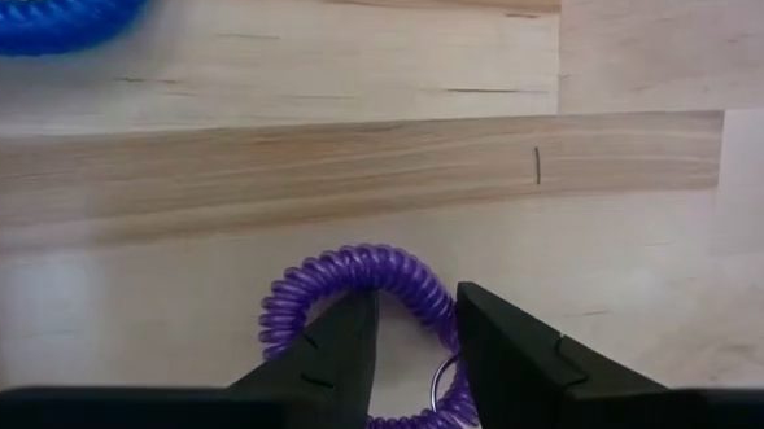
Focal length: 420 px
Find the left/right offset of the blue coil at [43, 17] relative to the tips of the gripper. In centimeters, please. 7.4 left
